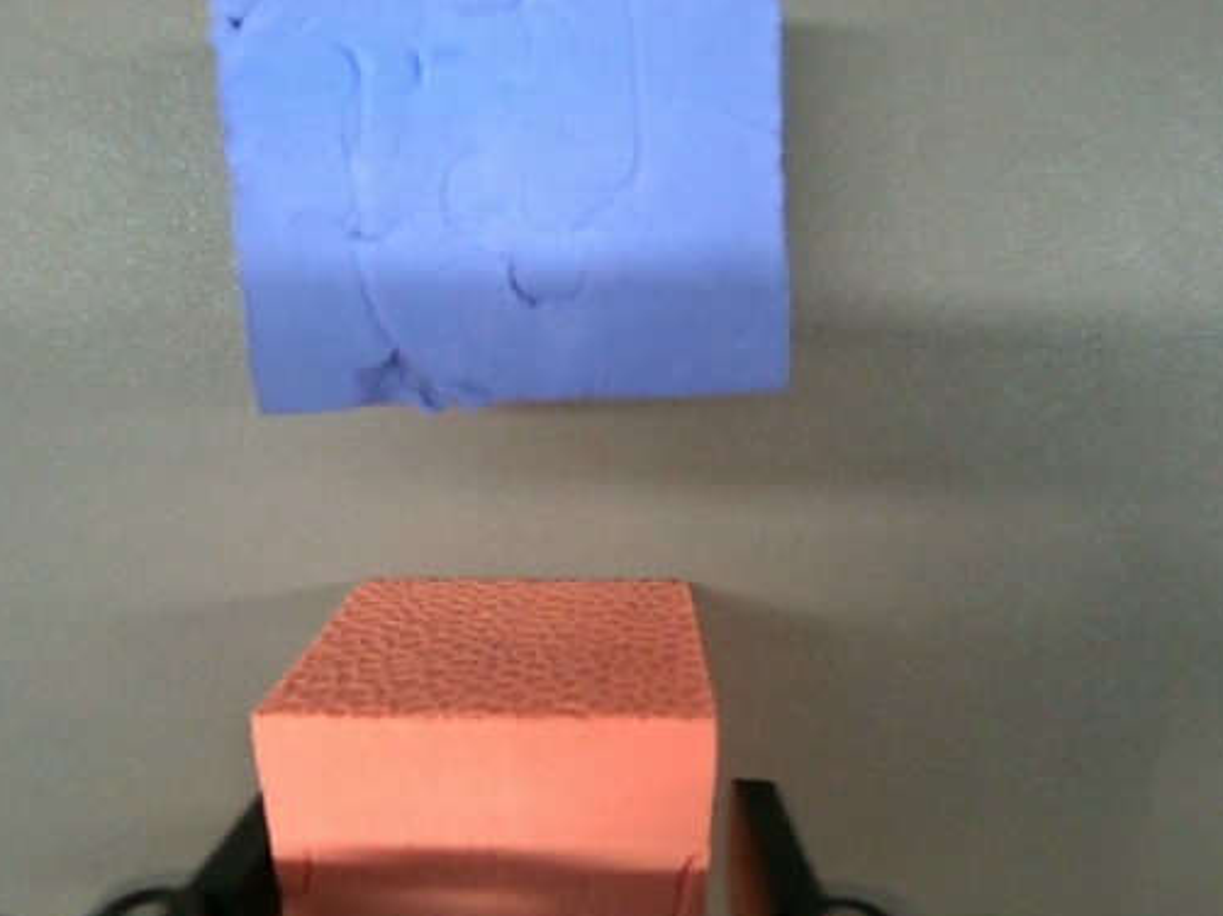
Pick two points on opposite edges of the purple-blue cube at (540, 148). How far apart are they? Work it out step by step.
Actual span ≈ 6.0 cm
Edge pixels: (227, 158), (780, 141)
Apparent span = √((780 − 227)² + (158 − 141)²) = 553 px
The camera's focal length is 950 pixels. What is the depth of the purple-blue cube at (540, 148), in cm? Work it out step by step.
Depth = focal length × actual span ÷ apparent span = 950 × 6.0 ÷ 553 = 10.3 cm
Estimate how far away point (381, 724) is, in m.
0.118
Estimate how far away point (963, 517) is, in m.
0.168
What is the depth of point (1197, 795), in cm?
17.8
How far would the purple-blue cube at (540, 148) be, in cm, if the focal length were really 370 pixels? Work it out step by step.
Depth = focal length × actual span ÷ apparent span = 370 × 6.0 ÷ 553 = 4.0 cm
